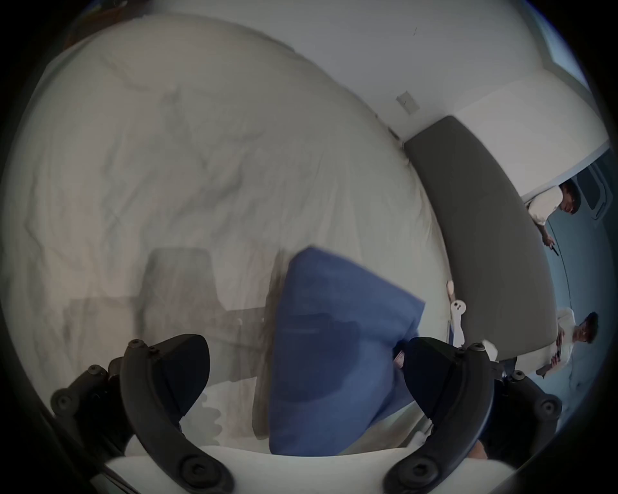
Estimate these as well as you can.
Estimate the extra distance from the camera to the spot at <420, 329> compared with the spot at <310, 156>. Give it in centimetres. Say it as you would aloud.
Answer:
Six centimetres.
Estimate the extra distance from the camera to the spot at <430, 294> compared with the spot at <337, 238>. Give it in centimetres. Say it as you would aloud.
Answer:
Eighteen centimetres.
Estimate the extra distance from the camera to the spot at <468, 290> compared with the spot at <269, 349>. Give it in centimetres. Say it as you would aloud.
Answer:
Forty-seven centimetres.
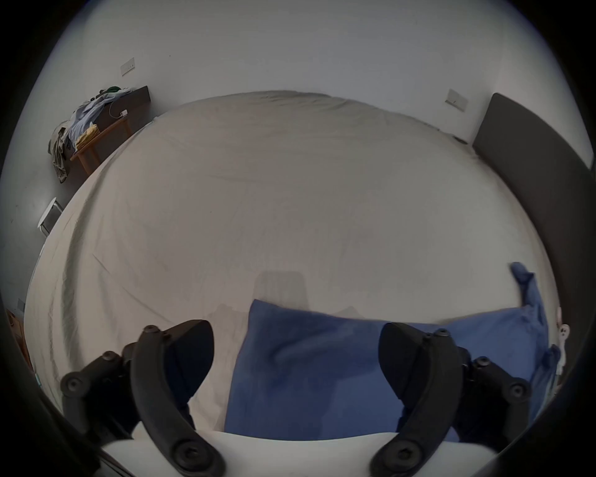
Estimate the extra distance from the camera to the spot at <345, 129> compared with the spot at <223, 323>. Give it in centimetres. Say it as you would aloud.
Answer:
Twenty-eight centimetres.
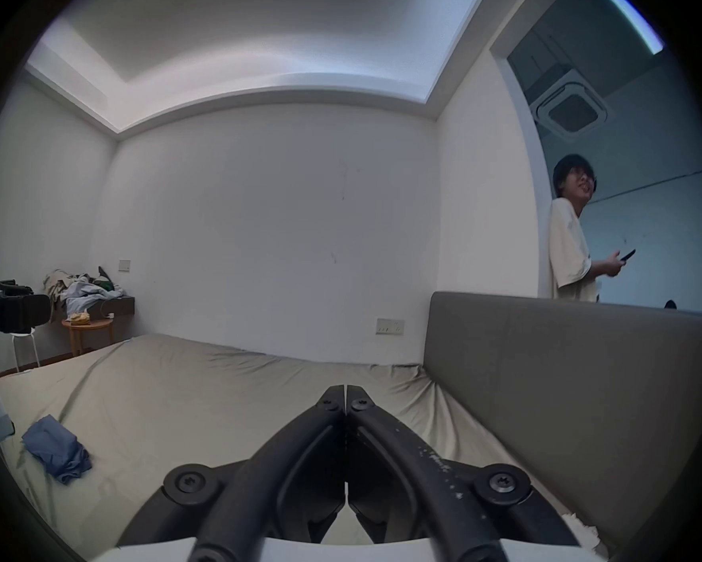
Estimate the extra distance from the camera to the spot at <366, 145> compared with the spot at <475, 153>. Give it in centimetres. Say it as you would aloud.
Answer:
Forty-three centimetres.
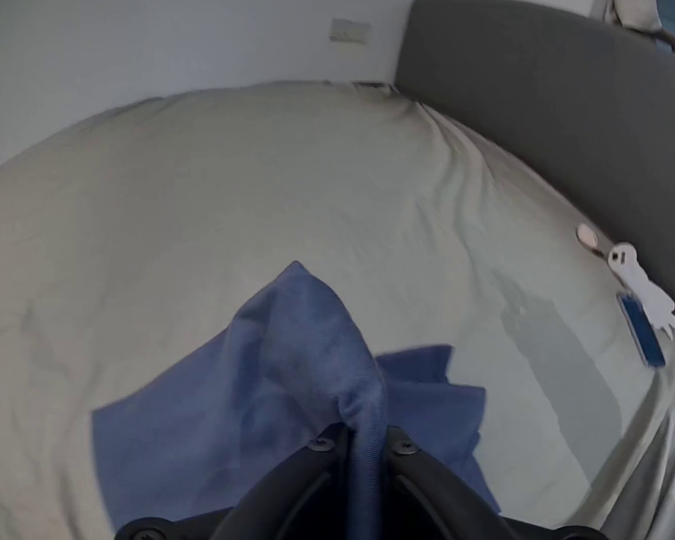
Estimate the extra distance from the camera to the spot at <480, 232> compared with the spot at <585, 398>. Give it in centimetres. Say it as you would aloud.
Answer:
Eighteen centimetres.
